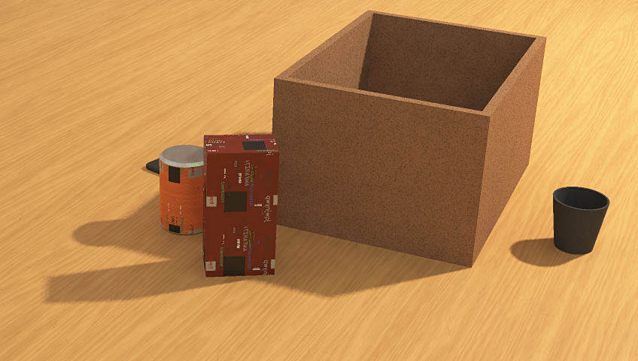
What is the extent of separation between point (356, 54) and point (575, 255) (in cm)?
49.2

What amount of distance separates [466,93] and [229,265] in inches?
23.05

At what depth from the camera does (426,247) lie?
150.1 cm

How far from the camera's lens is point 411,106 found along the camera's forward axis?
143.2cm

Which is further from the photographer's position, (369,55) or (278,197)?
(369,55)

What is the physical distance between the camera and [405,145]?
1455 mm

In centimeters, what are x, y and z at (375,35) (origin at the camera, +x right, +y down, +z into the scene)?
(9.5, -24.2, 183.1)

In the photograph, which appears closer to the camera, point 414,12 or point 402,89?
point 402,89

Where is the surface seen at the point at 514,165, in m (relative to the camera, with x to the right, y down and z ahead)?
(0.299, -0.022, 1.678)

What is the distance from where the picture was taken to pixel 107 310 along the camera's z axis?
4.395 feet

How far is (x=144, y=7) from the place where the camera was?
2581 mm

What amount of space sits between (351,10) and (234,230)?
1.34m

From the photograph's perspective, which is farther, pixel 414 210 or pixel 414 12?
pixel 414 12

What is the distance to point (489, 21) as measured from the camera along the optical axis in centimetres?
262.4

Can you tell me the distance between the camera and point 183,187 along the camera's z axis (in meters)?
1.50

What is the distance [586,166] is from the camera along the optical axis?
6.016 feet

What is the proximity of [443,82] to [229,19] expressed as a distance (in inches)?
33.08
